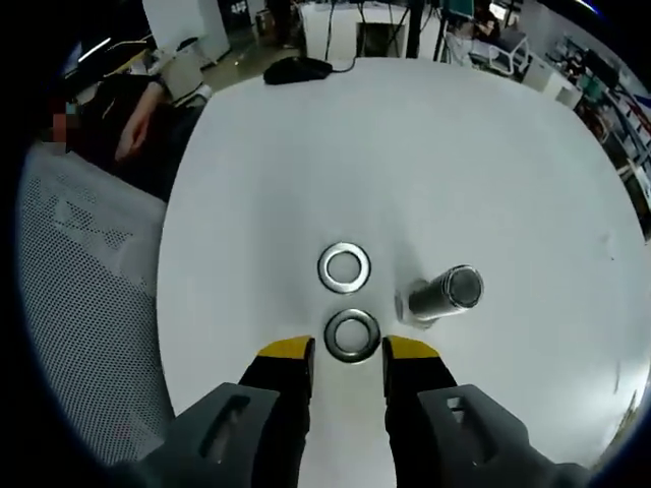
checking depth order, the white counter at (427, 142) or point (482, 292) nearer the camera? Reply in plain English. Pretty sure it's point (482, 292).
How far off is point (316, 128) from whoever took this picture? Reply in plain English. It's 20.7 centimetres away.
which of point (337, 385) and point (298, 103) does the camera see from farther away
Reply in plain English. Looks like point (298, 103).
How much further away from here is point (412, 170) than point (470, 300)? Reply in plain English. Close to 10.8 centimetres.
